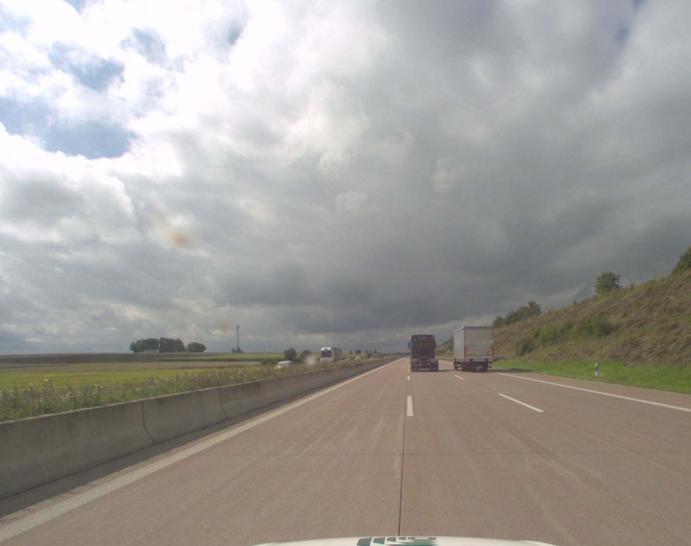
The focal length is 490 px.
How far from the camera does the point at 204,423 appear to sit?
35.2ft

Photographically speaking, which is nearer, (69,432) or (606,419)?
(69,432)

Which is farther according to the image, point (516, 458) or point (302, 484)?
point (516, 458)

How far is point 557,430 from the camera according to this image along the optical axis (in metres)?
8.88

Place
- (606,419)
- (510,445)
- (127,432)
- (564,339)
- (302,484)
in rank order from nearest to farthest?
(302,484) → (510,445) → (127,432) → (606,419) → (564,339)

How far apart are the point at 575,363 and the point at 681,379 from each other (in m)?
19.4

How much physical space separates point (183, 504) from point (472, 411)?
9194 mm

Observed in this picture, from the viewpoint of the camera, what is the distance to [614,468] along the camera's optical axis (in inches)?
227

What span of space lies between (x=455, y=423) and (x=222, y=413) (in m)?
5.67

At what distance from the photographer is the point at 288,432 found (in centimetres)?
956

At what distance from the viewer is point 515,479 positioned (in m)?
5.41

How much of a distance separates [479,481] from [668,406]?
10205 mm

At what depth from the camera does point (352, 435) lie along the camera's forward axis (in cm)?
900

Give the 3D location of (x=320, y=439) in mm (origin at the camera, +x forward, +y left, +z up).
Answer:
(8760, 440, -3054)

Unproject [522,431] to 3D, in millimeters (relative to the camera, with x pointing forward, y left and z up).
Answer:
(8871, -3476, -3036)

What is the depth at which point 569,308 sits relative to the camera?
76.3 m

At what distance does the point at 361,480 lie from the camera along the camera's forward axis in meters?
5.63

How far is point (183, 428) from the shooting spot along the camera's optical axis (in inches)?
386

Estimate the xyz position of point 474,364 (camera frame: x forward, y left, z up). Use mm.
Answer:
(39721, -11052, -7706)

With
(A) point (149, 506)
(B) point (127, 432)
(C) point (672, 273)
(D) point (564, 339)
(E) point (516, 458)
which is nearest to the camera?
(A) point (149, 506)

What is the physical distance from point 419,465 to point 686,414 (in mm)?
8411

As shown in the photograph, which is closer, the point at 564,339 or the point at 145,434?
the point at 145,434

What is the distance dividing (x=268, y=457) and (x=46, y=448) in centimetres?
285
